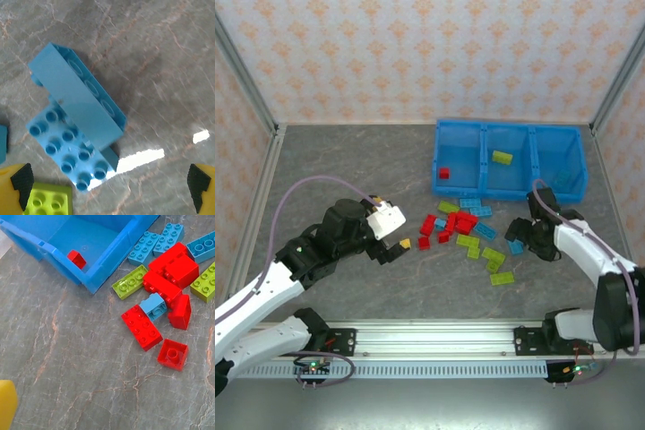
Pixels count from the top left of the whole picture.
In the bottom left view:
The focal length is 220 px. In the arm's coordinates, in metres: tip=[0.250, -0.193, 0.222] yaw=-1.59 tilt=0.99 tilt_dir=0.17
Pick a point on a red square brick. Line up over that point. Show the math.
Red square brick: pixel (172, 354)
Going straight down, the gripper lands at: (178, 419)
Error right in the image: about 0.004 m
Error up in the image: about 0.076 m
Image right, in the arm's axes = (cos(yaw), sin(yaw)) = (cos(-1.59), sin(-1.59)) = (-0.019, -1.000)
Image up, in the arm's axes = (-sin(yaw), cos(yaw)) = (1.000, -0.019)
Move = error right * image right + error up * image up = 0.004 * (-0.019, -1.000) + 0.076 * (1.000, -0.019) = (0.076, -0.005) m
Goal = tip + move = (0.250, -0.193) + (0.076, -0.005) = (0.326, -0.198) m
Length of the move = sqrt(0.076^2 + (-0.005)^2) = 0.076 m
Lined up already (within 0.02 m)? 0.076 >= 0.02, so no
